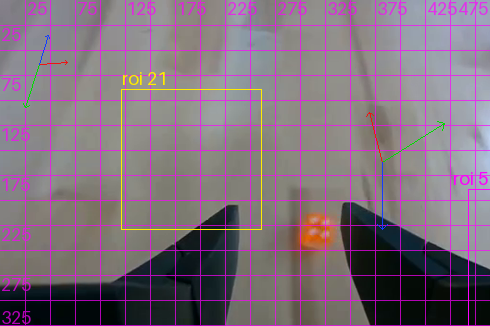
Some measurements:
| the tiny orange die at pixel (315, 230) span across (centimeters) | 1.8 |
